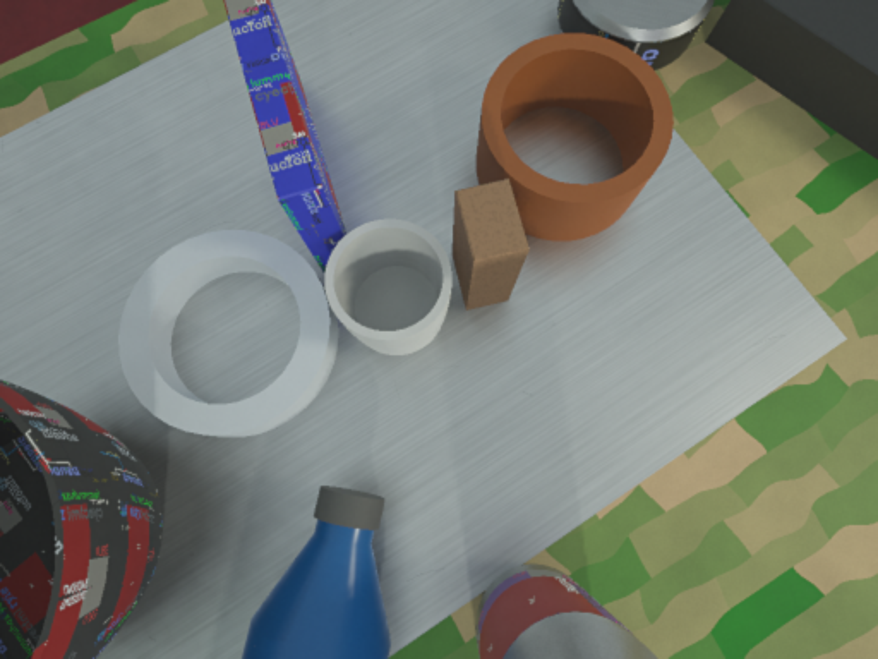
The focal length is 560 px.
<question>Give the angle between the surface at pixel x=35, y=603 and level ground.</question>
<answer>0 deg</answer>
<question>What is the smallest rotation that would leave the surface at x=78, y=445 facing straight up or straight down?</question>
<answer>85 deg</answer>
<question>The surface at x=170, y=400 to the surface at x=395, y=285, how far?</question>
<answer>125 mm</answer>
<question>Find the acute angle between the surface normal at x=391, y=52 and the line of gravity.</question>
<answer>0 deg</answer>
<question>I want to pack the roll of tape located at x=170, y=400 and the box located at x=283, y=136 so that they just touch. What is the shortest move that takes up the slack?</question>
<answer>4 mm</answer>
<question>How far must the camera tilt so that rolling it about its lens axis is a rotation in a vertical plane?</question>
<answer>77 deg</answer>
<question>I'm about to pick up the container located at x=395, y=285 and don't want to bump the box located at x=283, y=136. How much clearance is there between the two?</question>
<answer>5 mm</answer>
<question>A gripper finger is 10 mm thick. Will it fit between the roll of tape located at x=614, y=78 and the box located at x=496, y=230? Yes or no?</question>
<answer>yes</answer>
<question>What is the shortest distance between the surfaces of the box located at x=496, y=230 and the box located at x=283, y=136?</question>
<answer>54 mm</answer>
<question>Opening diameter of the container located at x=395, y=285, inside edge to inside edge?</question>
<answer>50 mm</answer>
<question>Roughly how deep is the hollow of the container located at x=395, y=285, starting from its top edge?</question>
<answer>47 mm</answer>
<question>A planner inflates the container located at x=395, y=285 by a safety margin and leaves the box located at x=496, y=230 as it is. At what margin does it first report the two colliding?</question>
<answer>7 mm</answer>
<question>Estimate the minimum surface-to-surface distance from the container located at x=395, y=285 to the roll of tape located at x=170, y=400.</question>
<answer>5 mm</answer>
